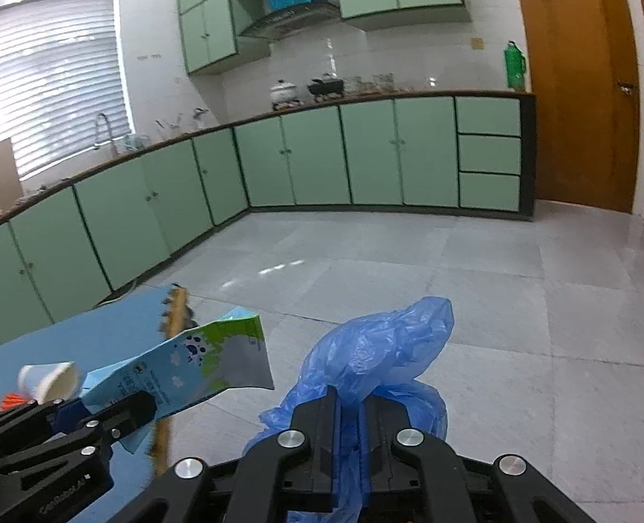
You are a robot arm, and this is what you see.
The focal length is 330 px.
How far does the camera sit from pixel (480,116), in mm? About 1609 mm
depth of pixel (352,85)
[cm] About 200.2 cm
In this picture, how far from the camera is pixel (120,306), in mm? About 482 mm
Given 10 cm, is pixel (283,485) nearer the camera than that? Yes
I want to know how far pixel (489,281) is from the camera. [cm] About 126.3 cm
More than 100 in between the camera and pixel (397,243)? No
